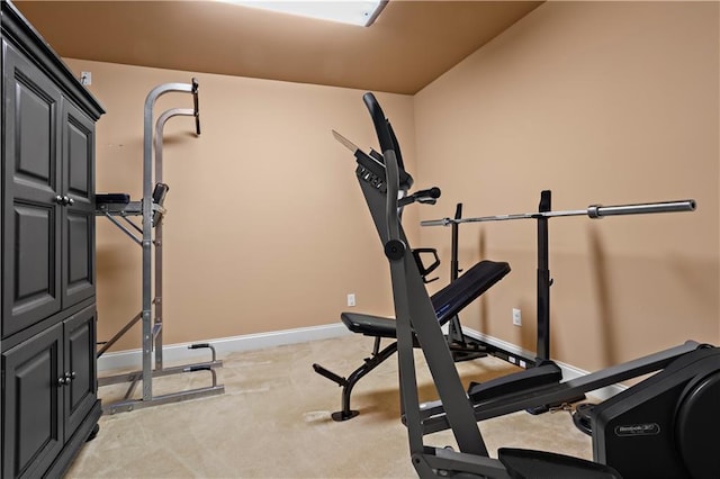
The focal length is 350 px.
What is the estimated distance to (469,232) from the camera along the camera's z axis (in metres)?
2.97

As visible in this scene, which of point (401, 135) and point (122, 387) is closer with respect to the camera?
point (122, 387)

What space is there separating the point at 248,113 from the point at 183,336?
2.02m

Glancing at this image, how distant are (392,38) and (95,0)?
1.88 metres

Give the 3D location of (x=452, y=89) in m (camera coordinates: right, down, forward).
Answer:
(0.84, -1.35, 3.11)

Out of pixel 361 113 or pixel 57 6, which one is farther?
pixel 361 113

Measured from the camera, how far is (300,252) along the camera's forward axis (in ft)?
10.7

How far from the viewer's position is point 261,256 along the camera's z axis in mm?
3129

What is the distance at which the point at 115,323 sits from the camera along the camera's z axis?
107 inches

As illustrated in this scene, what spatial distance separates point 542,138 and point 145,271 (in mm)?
2611

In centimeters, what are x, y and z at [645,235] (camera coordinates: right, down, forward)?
(144, -2, 175)

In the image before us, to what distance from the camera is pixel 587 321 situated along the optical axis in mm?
2037

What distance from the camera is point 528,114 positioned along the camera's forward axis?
2385 mm

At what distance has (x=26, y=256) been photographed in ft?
3.83

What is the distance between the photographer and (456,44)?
268 centimetres

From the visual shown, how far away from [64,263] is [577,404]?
2.58 metres

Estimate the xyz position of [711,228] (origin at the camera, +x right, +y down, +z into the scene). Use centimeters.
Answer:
(154, -5, 152)

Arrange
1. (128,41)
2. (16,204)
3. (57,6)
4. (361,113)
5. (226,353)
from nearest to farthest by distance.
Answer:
(16,204) < (57,6) < (128,41) < (226,353) < (361,113)

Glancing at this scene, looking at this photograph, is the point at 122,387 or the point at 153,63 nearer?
the point at 122,387

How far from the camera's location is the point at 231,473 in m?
1.42

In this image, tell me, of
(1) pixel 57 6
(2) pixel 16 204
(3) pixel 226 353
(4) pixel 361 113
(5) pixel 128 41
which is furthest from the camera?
(4) pixel 361 113

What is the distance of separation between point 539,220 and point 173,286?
2.76 metres

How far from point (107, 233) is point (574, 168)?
3.36 metres
